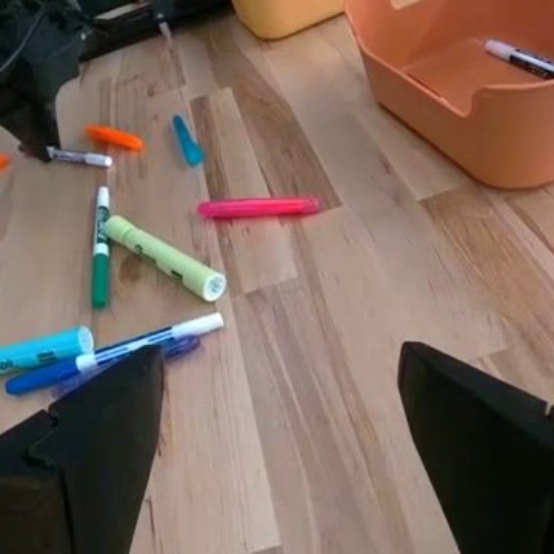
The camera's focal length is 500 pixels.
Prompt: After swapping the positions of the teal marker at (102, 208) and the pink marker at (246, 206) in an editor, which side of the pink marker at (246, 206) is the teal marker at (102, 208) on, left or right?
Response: right

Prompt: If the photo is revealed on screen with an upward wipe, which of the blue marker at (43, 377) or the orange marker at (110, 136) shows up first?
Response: the blue marker

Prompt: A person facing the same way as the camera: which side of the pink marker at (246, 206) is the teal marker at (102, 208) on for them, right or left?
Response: left

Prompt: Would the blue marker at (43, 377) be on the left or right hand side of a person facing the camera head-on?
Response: right

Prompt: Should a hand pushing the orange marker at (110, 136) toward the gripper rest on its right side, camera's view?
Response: no

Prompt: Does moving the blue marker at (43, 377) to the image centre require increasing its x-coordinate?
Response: yes

